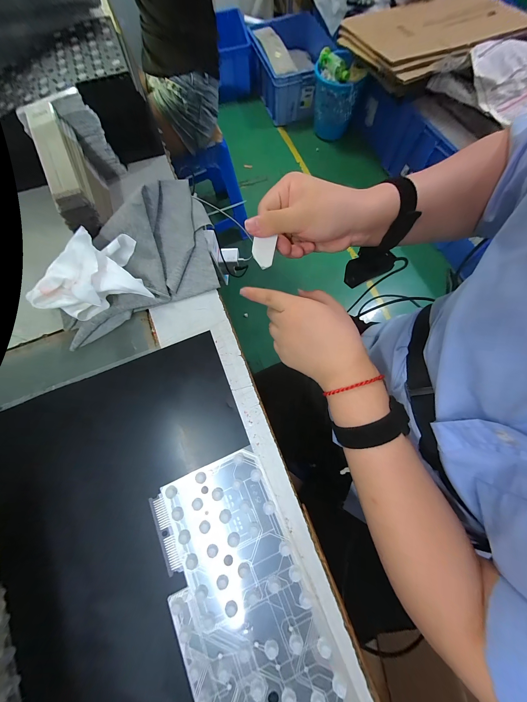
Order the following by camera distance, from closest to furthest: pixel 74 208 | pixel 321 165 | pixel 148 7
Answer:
pixel 74 208 → pixel 148 7 → pixel 321 165

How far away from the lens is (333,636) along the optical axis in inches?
7.26

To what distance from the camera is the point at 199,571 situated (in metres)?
0.199

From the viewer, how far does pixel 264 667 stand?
7.14 inches

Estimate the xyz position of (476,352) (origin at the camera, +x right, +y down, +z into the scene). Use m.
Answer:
(0.183, 0.001, 0.202)

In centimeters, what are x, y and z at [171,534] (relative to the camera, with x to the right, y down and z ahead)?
(-8.0, 16.1, 20.7)

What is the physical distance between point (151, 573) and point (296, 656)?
13.4 cm

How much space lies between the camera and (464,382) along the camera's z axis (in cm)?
21.5

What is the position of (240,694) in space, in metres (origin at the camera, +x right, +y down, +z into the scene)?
(-0.017, 0.257, 0.177)

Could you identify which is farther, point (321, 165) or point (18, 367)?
point (321, 165)

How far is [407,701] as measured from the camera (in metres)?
0.625

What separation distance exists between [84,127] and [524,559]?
1.865 feet

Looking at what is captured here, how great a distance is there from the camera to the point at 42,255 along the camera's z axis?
0.299 metres

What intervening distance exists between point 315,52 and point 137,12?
1640 mm

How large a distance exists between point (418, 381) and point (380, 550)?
0.187m

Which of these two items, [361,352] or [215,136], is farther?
[215,136]

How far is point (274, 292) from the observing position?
0.272 meters

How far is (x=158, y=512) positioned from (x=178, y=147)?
3.501 feet

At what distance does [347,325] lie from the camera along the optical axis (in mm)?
255

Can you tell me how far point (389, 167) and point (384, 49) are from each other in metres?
0.497

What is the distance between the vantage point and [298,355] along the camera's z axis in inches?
10.22

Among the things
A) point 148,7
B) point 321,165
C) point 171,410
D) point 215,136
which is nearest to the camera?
point 171,410

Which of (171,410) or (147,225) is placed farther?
(171,410)
